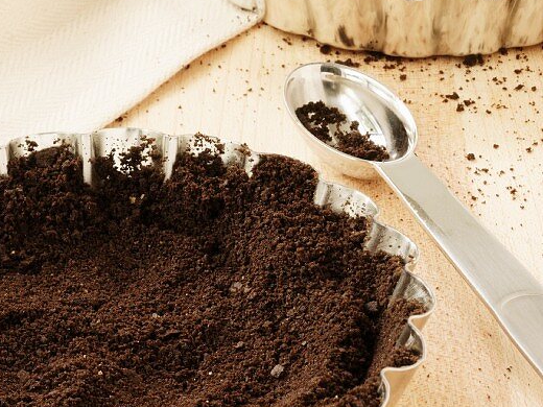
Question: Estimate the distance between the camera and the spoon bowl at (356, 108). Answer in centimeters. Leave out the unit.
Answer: 37.2

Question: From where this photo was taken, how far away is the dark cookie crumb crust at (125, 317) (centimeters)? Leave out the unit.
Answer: 32.3

